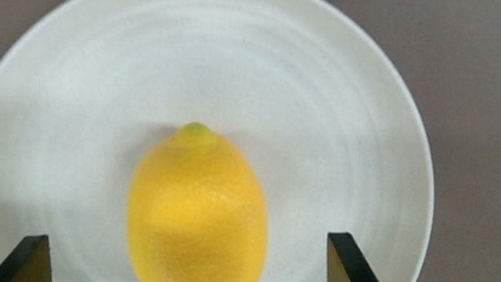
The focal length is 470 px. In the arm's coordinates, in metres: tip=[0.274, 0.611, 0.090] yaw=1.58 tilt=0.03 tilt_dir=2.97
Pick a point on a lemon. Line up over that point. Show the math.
Lemon: at (197, 225)
Going straight down, the gripper lands at: (192, 216)
Gap right in the image ≈ 0.002 m
Gap up in the image ≈ -0.003 m
Image right, in the arm's axes = (cos(yaw), sin(yaw)) = (cos(1.58), sin(1.58)) = (-0.009, 1.000)
Image up, in the arm's axes = (-sin(yaw), cos(yaw)) = (-1.000, -0.009)
Move = gap right × image right + gap up × image up = 0.002 × (-0.009, 1.000) + (-0.003) × (-1.000, -0.009) = (0.003, 0.002) m
Goal = tip + move = (0.274, 0.611) + (0.003, 0.002) = (0.277, 0.613) m
Length of the move = √(0.003² + 0.002²) = 0.004 m
Already lined up (within 0.02 m)? 0.004 < 0.02, so yes
